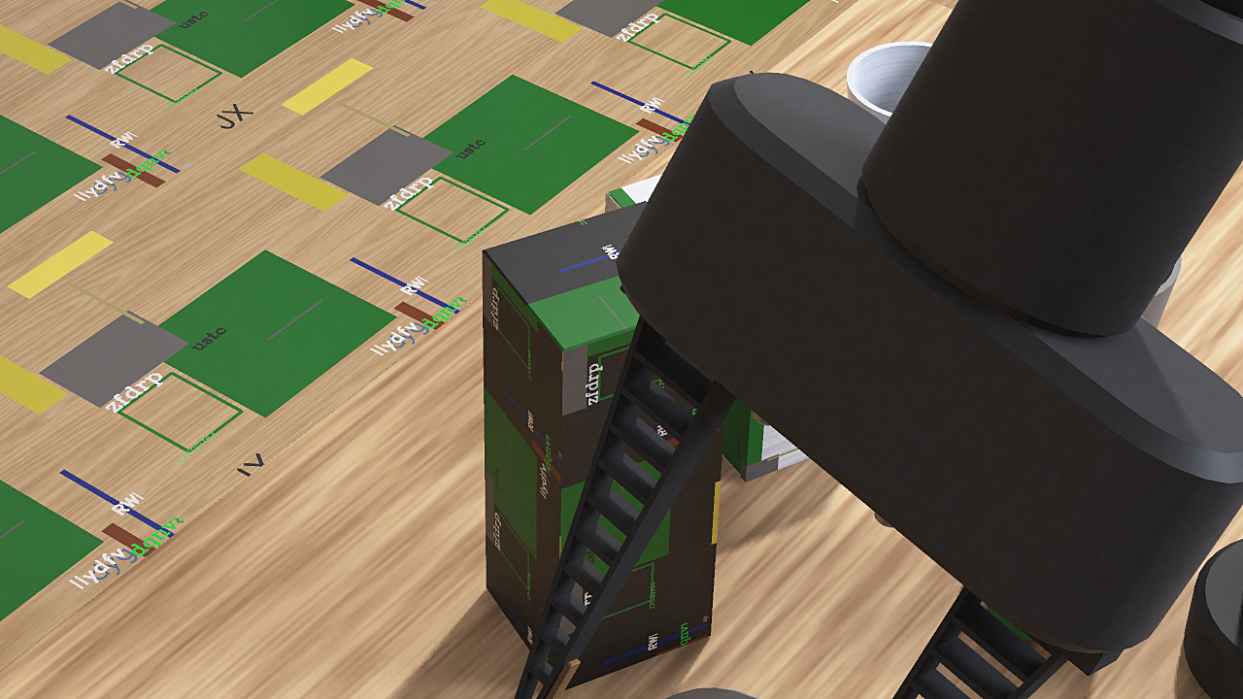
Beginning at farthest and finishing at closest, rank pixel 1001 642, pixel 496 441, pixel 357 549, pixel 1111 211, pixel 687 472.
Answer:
pixel 357 549 → pixel 496 441 → pixel 687 472 → pixel 1001 642 → pixel 1111 211

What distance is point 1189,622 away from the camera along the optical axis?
1113 millimetres

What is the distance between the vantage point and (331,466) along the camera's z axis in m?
1.201

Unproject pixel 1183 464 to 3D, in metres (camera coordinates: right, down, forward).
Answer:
(0.106, 0.022, 0.509)

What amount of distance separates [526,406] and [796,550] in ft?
0.608

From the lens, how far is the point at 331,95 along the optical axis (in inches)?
105.27

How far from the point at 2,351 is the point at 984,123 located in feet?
6.393

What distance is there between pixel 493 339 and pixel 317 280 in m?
1.423

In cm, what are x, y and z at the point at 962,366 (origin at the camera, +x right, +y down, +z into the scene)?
(6.6, 0.3, 52.5)

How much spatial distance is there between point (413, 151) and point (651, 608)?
5.094ft

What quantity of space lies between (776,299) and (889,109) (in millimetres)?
774

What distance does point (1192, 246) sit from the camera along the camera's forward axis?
1339 mm

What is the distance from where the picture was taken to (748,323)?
0.550 metres

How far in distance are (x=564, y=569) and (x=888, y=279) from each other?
12.2cm

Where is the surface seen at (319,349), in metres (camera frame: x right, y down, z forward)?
(-0.265, 0.000, 2.373)

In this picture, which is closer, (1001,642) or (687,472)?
(1001,642)

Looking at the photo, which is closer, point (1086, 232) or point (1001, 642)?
point (1086, 232)

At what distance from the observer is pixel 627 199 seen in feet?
4.026

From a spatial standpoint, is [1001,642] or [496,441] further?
[496,441]

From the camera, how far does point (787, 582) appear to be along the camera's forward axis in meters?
1.151

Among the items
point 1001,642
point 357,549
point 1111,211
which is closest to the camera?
point 1111,211

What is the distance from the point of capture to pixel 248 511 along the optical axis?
1177 millimetres

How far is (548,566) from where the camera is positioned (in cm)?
106.5
